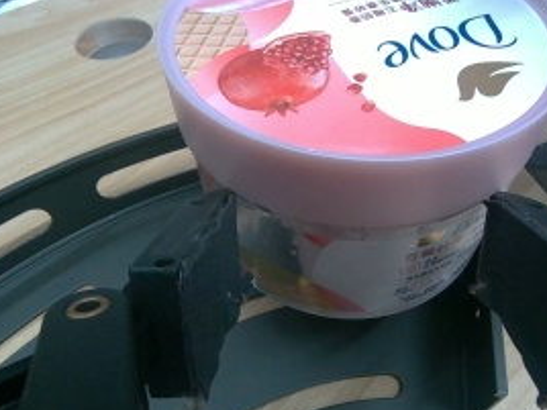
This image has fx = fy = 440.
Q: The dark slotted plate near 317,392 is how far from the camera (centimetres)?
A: Depth: 15.3 centimetres.
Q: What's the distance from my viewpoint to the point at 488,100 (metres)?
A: The depth is 0.075 metres.
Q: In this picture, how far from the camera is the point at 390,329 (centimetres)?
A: Depth: 16.3 centimetres.
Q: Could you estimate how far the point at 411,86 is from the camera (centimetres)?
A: Around 7.8 centimetres.
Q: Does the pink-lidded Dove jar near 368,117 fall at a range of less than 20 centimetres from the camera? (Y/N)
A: Y.
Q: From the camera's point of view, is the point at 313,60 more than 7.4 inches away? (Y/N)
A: N.
